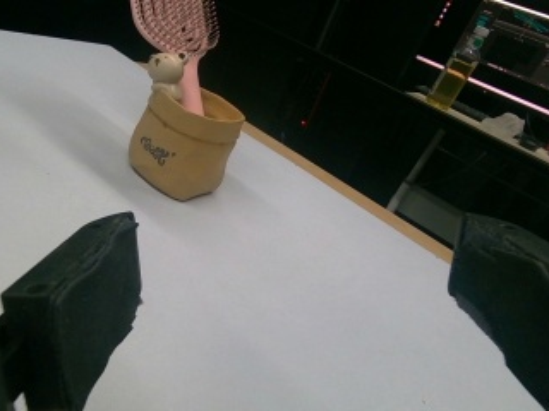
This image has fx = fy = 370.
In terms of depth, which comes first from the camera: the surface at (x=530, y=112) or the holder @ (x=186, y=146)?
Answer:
The holder @ (x=186, y=146), I think.
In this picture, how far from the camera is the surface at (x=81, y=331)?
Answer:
Looks like 6.4 centimeters.
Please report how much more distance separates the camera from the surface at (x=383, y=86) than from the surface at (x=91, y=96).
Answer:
My estimate is 68.9 centimeters.
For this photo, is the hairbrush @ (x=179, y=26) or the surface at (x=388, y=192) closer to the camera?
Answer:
The hairbrush @ (x=179, y=26) is closer to the camera.
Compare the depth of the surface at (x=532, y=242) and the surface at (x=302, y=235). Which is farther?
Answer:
My answer is the surface at (x=302, y=235).
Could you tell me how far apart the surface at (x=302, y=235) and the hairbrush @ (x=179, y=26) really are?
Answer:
Straight line: 21.0 centimeters.
